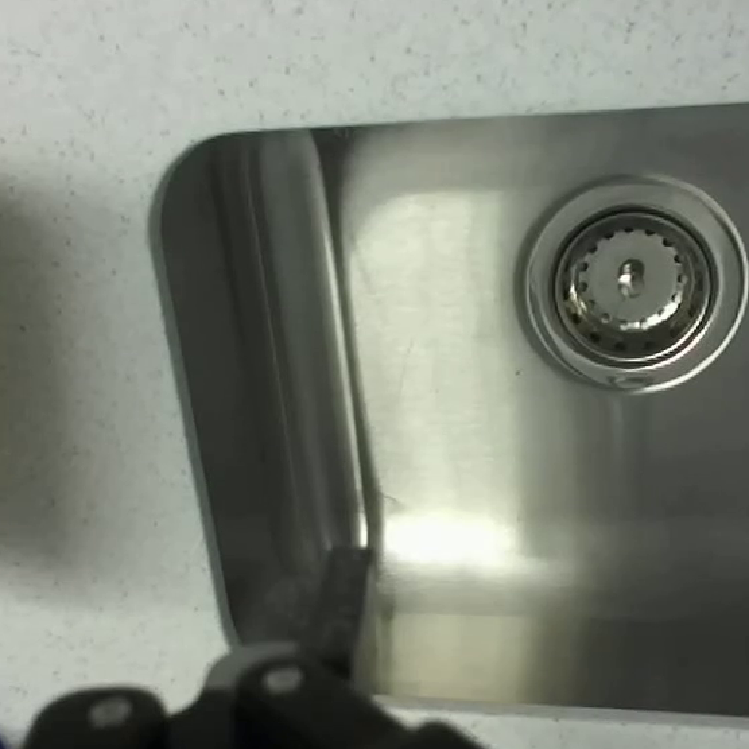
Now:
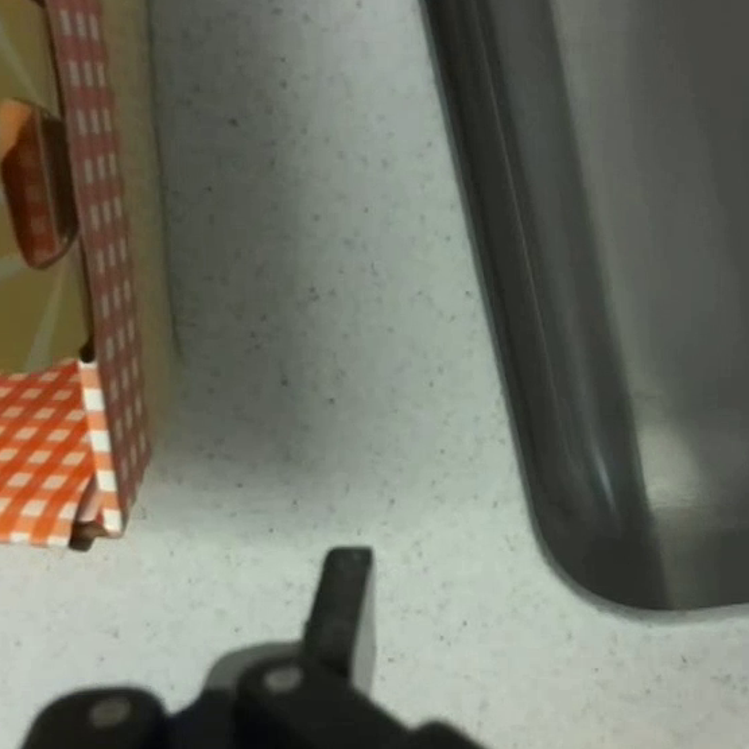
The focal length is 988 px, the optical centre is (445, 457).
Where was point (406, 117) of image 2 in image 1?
[144, 351]
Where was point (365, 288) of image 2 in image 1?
[112, 454]
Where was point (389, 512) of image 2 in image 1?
[123, 600]
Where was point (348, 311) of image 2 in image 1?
[99, 466]
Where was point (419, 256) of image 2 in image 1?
[150, 440]
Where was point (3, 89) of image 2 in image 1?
out of view
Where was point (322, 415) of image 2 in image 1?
[78, 529]
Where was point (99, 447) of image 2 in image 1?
out of view
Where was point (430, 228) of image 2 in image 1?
[158, 424]
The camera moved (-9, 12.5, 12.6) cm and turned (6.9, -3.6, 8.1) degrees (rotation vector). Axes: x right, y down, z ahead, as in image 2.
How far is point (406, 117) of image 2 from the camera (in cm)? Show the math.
In image 1: (144, 351)
Lens distortion: small
Corrected for the turn = (144, 351) rotated by (-6.9, 3.6, -8.1) degrees = (208, 509)
Shift in y = 509 - 117 = 392 px
Pixels from centre = 509 - 457 = 52 px
Depth = (focal length · move down - pixels from centre · move ahead) / shift = (988 · 12.5 - 52 · 12.6) / 392 = (12350 - 655.2) / 392 = 11694.8 / 392 = 29.8 cm
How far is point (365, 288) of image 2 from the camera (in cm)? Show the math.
In image 1: (112, 454)
Lens distortion: small
Corrected for the turn = (112, 454) rotated by (-6.9, 3.6, -8.1) degrees = (188, 614)
Shift in y = 614 - 288 = 326 px
Pixels from centre = 614 - 457 = 157 px
Depth = (focal length · move down - pixels from centre · move ahead) / shift = (988 · 12.5 - 157 · 12.6) / 326 = (12350 - 1978.2) / 326 = 10371.8 / 326 = 31.8 cm
